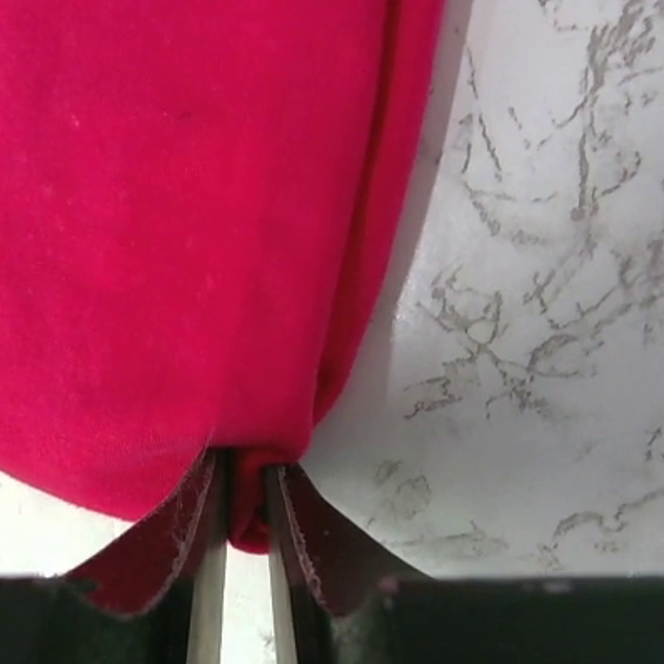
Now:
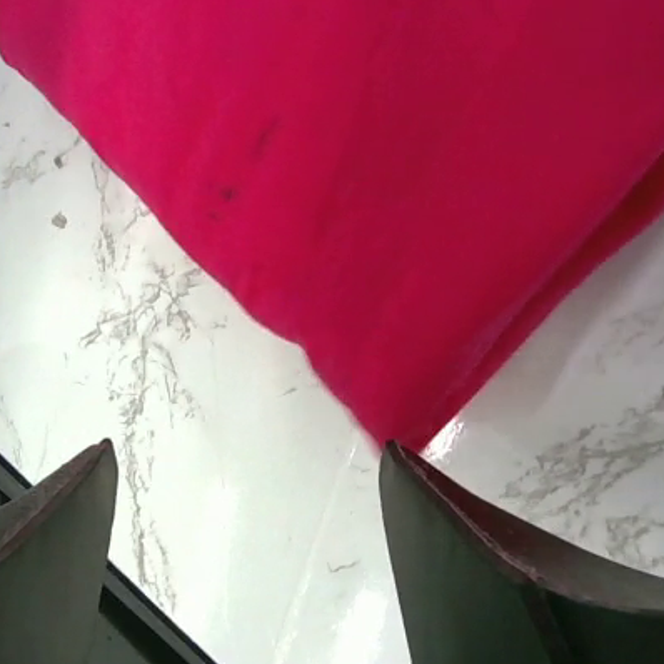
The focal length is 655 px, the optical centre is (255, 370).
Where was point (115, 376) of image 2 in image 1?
out of view
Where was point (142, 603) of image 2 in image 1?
out of view
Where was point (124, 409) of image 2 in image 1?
out of view
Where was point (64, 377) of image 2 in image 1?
out of view
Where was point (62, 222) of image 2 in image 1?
out of view
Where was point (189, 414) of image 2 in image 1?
out of view
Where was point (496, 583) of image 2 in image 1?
on the gripper
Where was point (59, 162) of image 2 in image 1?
out of view
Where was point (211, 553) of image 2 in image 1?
out of view
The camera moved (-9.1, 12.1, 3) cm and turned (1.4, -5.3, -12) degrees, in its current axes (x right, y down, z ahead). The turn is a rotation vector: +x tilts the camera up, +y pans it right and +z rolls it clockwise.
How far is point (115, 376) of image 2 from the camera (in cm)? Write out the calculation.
In image 1: out of view, so can't triangulate
Depth ≈ 28.1 cm
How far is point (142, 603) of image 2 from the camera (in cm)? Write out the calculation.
In image 1: out of view, so can't triangulate
Depth ≈ 29.5 cm
